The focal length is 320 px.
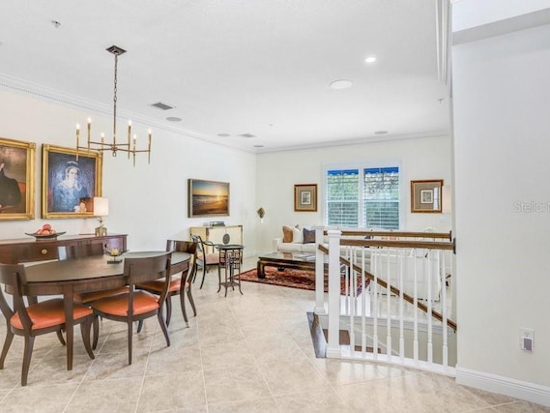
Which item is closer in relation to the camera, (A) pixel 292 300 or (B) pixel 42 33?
(B) pixel 42 33

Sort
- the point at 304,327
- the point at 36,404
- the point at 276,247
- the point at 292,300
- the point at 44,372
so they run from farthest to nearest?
the point at 276,247
the point at 292,300
the point at 304,327
the point at 44,372
the point at 36,404

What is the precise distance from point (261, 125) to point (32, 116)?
3527mm

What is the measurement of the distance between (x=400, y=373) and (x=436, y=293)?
220cm

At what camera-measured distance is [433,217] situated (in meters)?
6.81

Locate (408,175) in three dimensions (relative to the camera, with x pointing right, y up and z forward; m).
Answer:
(2.87, 0.67, 7.03)

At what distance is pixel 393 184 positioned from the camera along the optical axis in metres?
7.20

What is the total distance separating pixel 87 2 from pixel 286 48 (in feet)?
5.63

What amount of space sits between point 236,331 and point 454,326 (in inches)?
87.6

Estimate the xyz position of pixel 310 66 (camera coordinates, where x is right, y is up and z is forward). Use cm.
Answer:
(39, 154, 353)

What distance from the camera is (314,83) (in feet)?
13.2

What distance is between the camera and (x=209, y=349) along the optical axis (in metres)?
2.87

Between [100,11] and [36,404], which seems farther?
[100,11]

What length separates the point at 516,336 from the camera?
223 centimetres

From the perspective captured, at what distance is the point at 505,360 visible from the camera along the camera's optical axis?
2.27 m

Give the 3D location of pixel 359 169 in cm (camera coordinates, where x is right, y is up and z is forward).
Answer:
(195, 86, 753)

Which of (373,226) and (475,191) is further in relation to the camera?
(373,226)

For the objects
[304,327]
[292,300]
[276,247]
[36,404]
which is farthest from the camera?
[276,247]

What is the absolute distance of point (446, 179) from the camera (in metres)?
6.73

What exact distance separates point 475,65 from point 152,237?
510cm

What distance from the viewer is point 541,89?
2.18 meters

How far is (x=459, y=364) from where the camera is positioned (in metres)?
2.40

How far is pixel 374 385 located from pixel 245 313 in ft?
6.13
